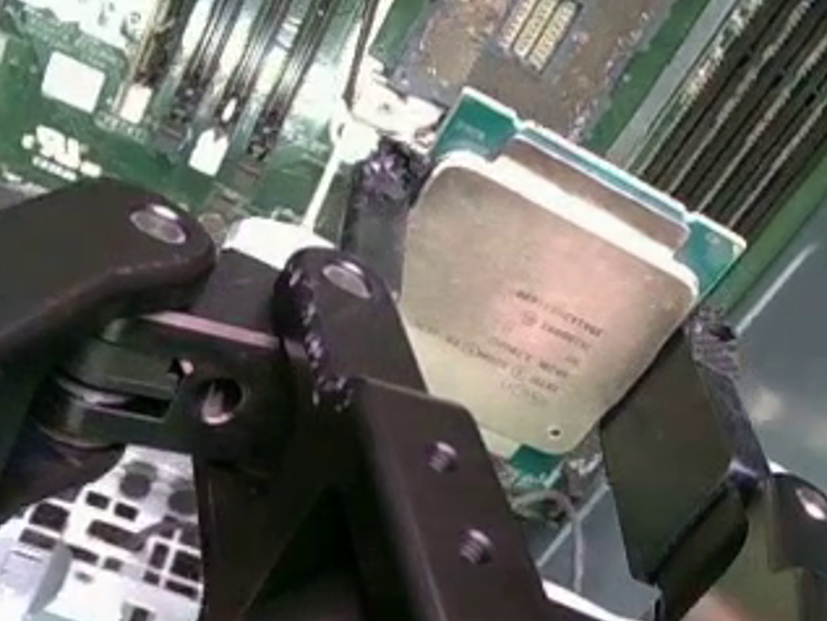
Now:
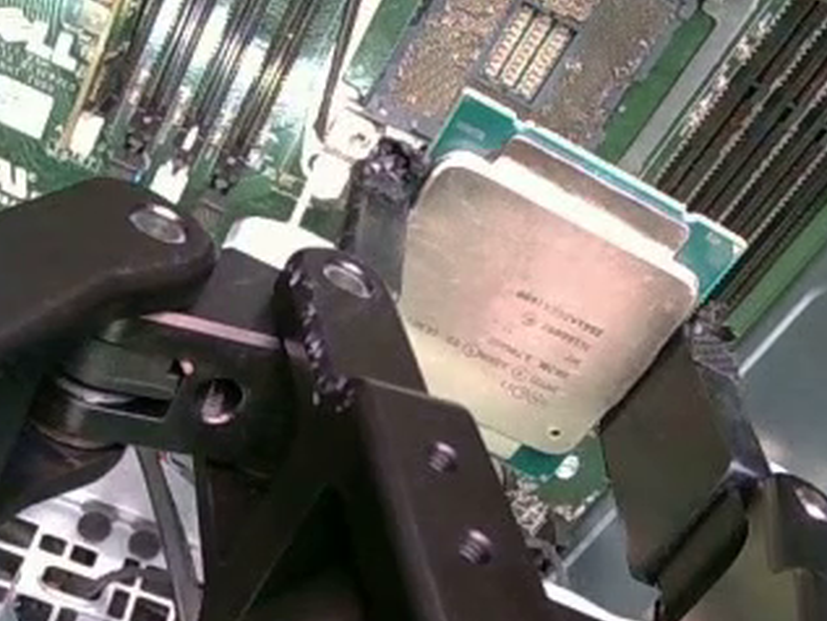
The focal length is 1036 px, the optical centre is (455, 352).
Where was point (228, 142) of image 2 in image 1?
[263, 112]
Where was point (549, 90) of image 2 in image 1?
[558, 61]
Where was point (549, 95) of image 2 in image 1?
[558, 65]
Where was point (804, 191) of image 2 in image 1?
[797, 154]
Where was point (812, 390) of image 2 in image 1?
[806, 337]
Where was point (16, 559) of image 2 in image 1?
[63, 513]
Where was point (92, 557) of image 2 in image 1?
[134, 512]
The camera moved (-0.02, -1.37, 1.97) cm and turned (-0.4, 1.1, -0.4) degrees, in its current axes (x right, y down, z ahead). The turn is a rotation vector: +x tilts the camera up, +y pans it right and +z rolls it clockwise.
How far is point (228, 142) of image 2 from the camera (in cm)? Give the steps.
In image 1: (263, 112)
Lens distortion: small
Without the rotation = (263, 112) rotated by (0.4, -1.1, 0.4) degrees = (244, 102)
Parallax in y = 102 − 142 = -40 px
Pixels from centre = 102 − 352 = -250 px
Depth = (focal length × move down − pixels from centre × move ahead) / parallax = (1036 × (-1.37) − (-250) × 1.97) / (-40) = (-1419.32 − (-492.5)) / (-40) = -926.82 / (-40) = 23.2 cm
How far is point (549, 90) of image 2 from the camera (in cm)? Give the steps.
In image 1: (558, 61)
Lens distortion: small
Without the rotation = (558, 61) rotated by (0.4, -1.1, 0.4) degrees = (540, 54)
Parallax in y = 54 − 90 = -36 px
Pixels from centre = 54 − 352 = -298 px
Depth = (focal length × move down − pixels from centre × move ahead) / parallax = (1036 × (-1.37) − (-298) × 1.97) / (-36) = (-1419.32 − (-587.06)) / (-36) = -832.26 / (-36) = 23.1 cm
